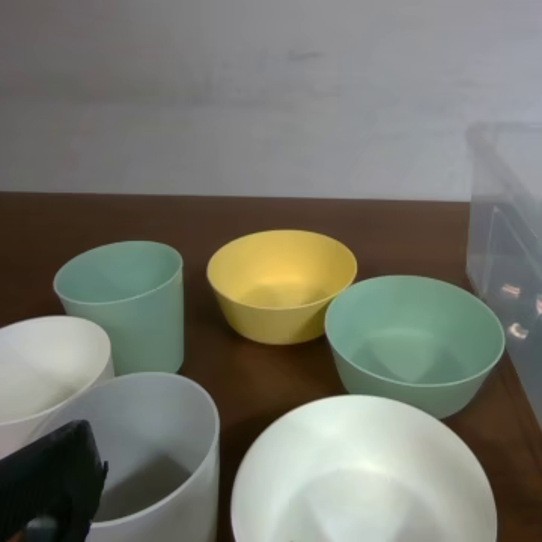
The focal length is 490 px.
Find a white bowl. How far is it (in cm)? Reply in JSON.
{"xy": [359, 473], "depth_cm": 27.4}
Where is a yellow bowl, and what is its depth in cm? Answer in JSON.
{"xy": [282, 270], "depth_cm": 44.7}
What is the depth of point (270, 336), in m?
0.363
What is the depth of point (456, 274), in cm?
47.5
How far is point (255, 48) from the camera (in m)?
0.539
